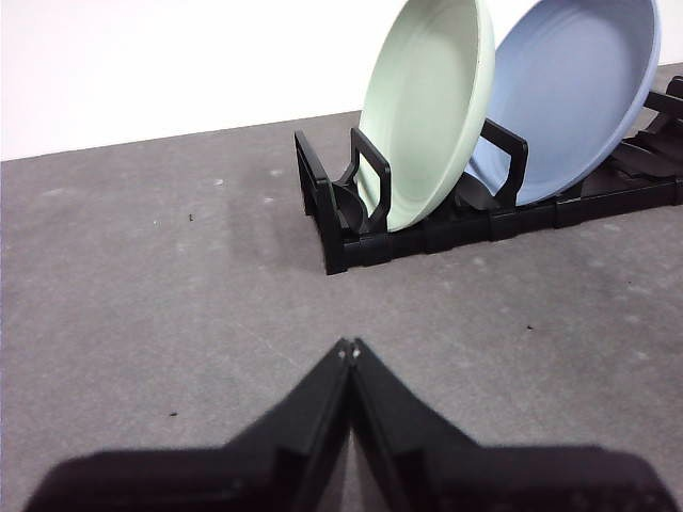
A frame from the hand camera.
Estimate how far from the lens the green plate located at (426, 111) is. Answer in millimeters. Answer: The depth is 400 millimeters.
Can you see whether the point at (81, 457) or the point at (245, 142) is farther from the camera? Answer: the point at (245, 142)
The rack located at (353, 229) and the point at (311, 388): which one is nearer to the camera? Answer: The point at (311, 388) is the nearer one.
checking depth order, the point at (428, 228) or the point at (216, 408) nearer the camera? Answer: The point at (216, 408), I think.
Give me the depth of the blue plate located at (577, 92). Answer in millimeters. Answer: 400 millimeters or so.
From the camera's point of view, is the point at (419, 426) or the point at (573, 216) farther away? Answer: The point at (573, 216), by depth.
